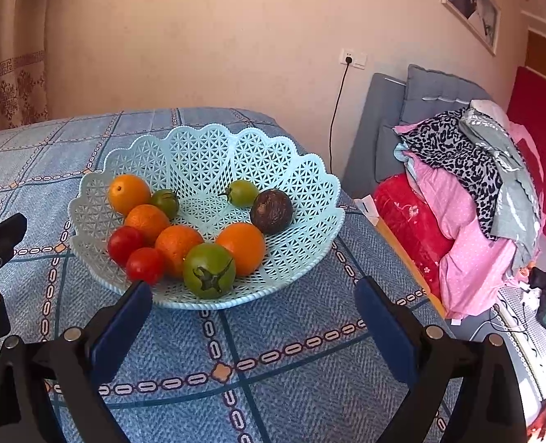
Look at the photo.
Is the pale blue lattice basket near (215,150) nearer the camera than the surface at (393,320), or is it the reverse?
The surface at (393,320)

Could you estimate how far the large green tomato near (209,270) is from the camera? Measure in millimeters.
140 mm

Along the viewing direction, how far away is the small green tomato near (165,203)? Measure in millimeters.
206 mm

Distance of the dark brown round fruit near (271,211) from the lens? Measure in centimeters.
20.8 cm

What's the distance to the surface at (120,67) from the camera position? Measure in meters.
0.804 m

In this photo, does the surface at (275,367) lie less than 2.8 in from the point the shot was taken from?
No

